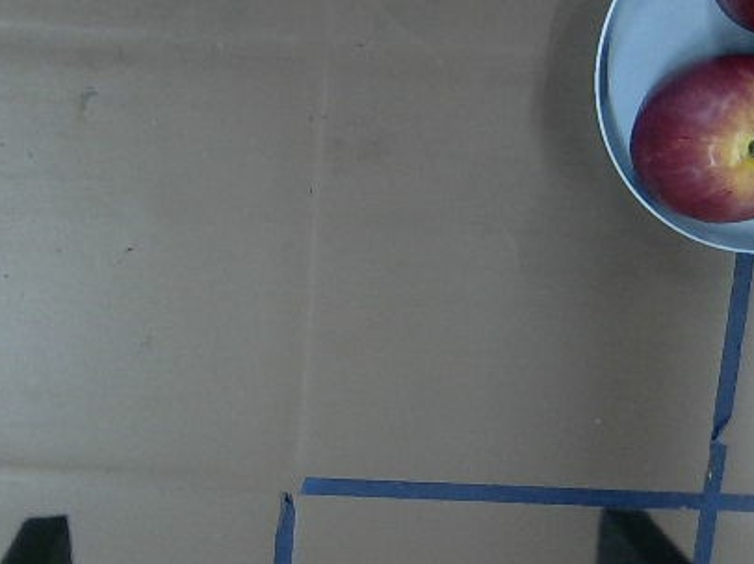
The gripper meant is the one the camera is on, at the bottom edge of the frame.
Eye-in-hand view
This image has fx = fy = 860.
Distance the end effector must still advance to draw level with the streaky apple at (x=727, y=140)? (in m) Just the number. 0.230
